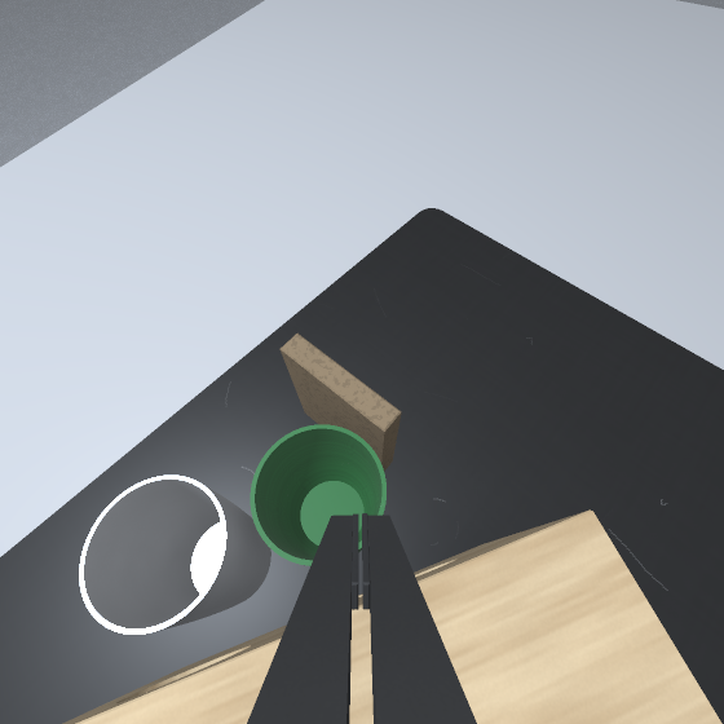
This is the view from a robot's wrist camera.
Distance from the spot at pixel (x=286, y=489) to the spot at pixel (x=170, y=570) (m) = 0.07
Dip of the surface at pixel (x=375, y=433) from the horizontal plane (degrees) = 89
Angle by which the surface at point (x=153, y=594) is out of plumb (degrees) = 2
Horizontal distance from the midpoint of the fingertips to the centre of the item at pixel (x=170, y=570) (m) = 0.08
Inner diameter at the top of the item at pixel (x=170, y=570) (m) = 0.05
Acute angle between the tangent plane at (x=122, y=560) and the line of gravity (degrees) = 1
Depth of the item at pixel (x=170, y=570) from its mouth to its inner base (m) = 0.09
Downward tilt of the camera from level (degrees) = 61
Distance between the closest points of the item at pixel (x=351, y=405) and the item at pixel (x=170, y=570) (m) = 0.07
